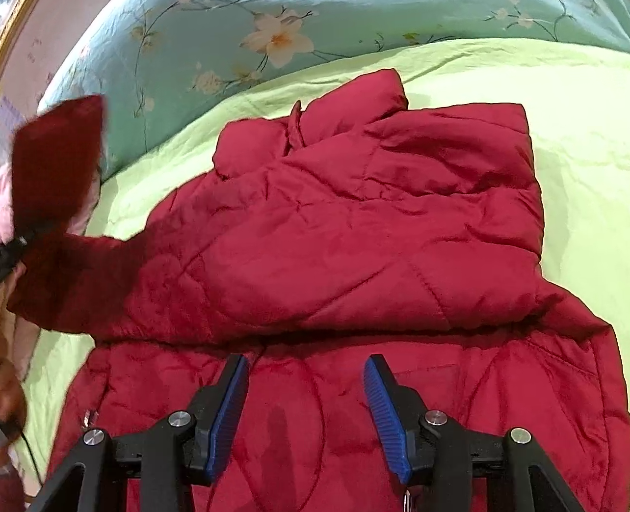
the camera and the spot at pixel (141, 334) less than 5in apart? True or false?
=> false
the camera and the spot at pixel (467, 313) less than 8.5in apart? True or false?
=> true
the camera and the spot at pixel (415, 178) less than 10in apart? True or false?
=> true
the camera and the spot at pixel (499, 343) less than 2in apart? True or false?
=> false
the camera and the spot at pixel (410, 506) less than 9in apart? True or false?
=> true
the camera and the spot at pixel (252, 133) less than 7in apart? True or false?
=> false
